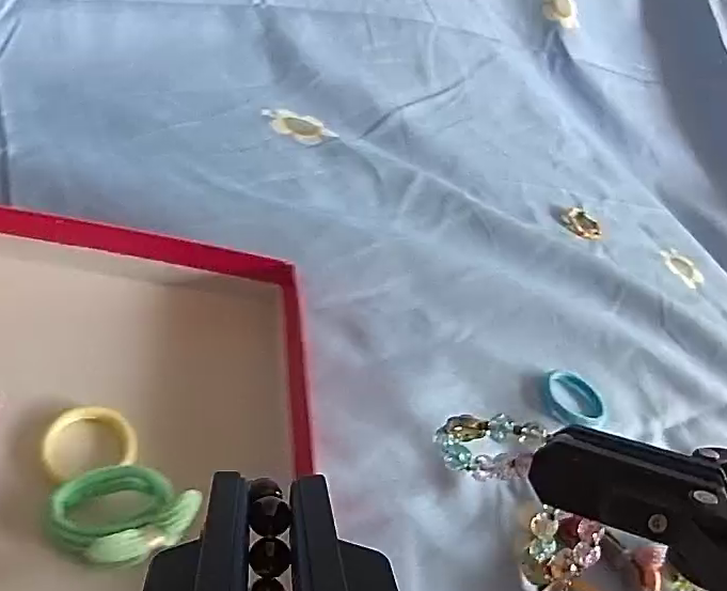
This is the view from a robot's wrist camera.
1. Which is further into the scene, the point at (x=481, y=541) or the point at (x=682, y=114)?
The point at (x=682, y=114)
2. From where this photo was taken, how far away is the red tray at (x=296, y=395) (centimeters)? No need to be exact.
27 cm
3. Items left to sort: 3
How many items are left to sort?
3 items
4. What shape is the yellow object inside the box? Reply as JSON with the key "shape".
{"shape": "ring"}
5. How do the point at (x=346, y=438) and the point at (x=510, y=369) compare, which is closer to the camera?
The point at (x=346, y=438)
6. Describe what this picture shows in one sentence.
A gripper holds a string of dark beads beside a red-edged box with a yellow ring and a green band in it, while more rings and beaded jewelry lie on a blue cloth with a flower pattern.
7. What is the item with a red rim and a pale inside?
A shallow box
